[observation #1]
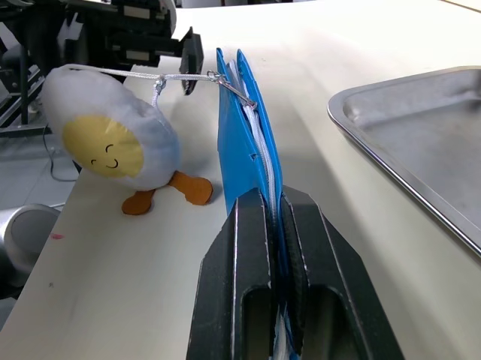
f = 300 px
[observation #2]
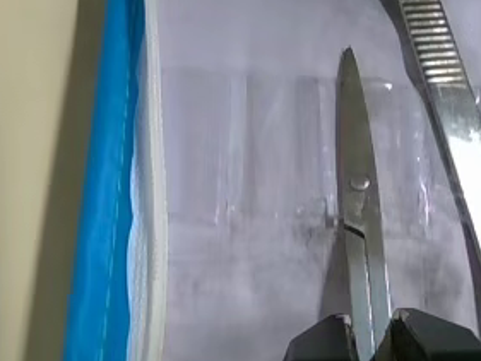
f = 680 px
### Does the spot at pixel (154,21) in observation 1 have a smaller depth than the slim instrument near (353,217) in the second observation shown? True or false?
false

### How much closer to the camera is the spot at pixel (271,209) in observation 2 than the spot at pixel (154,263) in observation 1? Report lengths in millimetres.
38 millimetres

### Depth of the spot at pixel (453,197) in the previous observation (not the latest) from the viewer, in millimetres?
about 189 millimetres

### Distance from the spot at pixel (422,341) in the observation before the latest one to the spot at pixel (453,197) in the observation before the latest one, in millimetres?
about 106 millimetres

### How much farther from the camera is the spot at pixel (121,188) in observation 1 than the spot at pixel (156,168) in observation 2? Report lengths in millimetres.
83 millimetres

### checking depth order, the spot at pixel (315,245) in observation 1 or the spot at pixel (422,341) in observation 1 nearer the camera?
the spot at pixel (315,245) in observation 1

